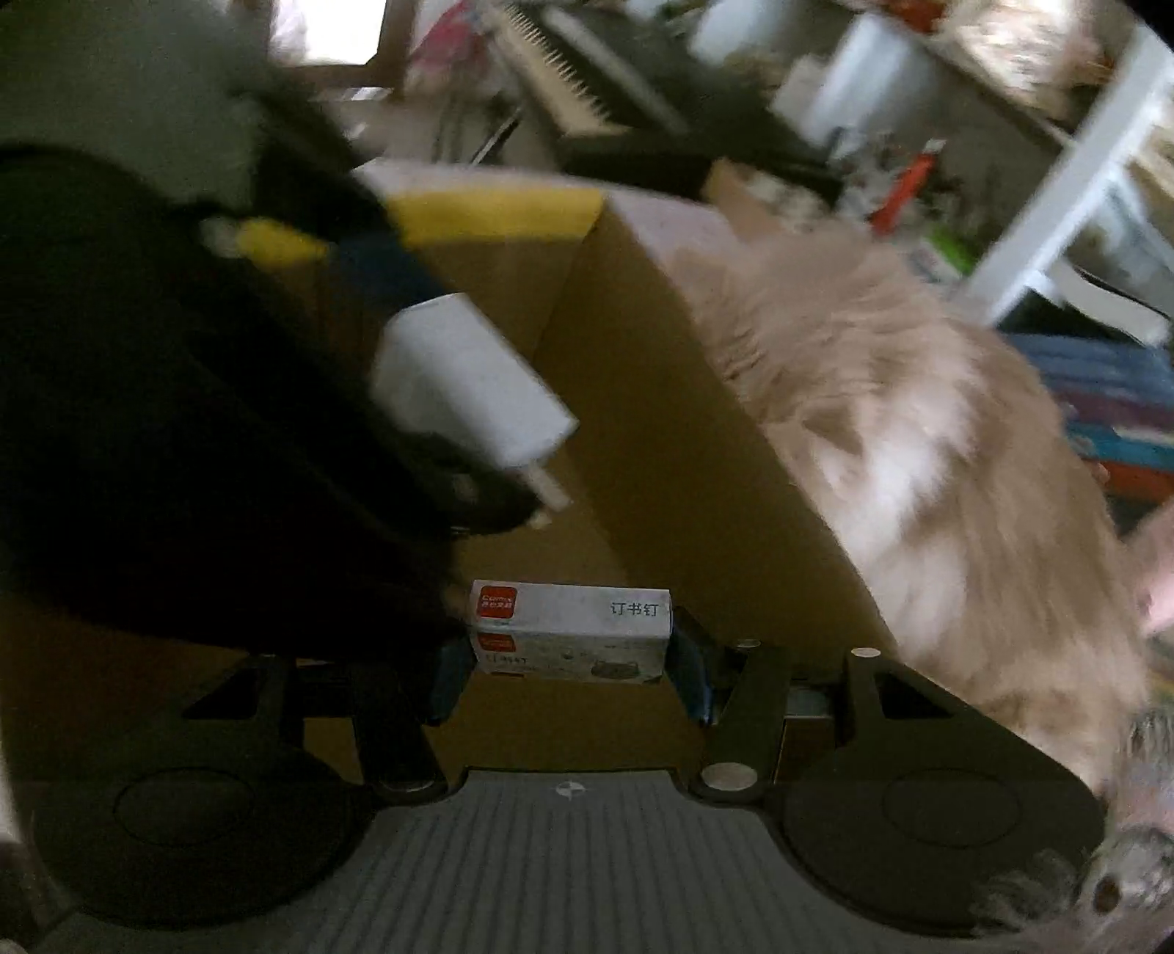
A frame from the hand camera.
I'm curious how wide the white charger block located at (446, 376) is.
around 1.3 inches
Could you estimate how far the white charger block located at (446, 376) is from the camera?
around 5.2 inches
